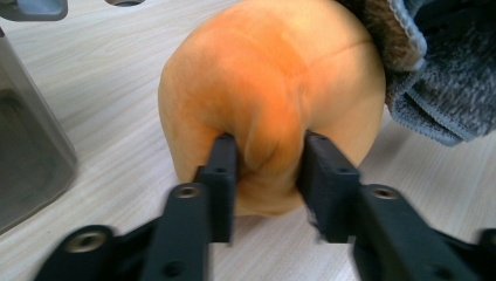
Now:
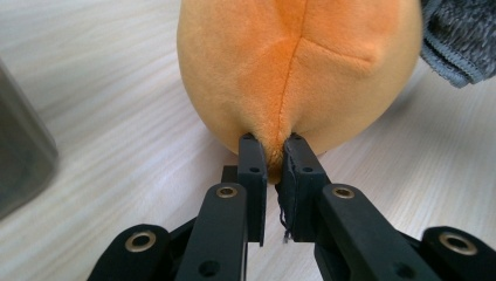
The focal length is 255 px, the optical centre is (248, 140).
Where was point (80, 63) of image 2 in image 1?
[96, 76]
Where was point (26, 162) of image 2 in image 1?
[52, 168]
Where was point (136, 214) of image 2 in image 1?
[142, 216]
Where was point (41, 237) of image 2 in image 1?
[63, 232]
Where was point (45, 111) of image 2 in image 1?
[65, 121]
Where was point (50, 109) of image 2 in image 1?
[70, 119]
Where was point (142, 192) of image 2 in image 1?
[148, 196]
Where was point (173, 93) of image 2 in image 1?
hidden
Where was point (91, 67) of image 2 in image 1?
[106, 79]
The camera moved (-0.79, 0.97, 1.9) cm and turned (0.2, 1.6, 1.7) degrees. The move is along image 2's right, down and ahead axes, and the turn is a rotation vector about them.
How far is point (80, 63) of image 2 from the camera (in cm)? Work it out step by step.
In image 1: (96, 76)
Lens distortion: small
Without the rotation = (96, 76) rotated by (-0.2, -1.6, -1.7) degrees = (84, 81)
Parallax in y = 81 - 63 = 18 px
Pixels from centre = 81 - 140 = -59 px
Depth = (focal length * move down - pixels from centre * move ahead) / parallax = (255 * 0.97 - (-59) * 1.9) / 18 = (247.35 - (-112.1)) / 18 = 359.45 / 18 = 20.0 cm
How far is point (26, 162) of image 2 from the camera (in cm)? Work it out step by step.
In image 1: (52, 168)
Lens distortion: small
Without the rotation = (52, 168) rotated by (-0.2, -1.6, -1.7) degrees = (41, 176)
Parallax in x = 41 - 26 = 15 px
Pixels from centre = 41 - 248 = -207 px
Depth = (focal length * move right - pixels from centre * move ahead) / parallax = (255 * (-0.79) - (-207) * 1.9) / 15 = (-201.45 - (-393.3)) / 15 = 191.85 / 15 = 12.8 cm
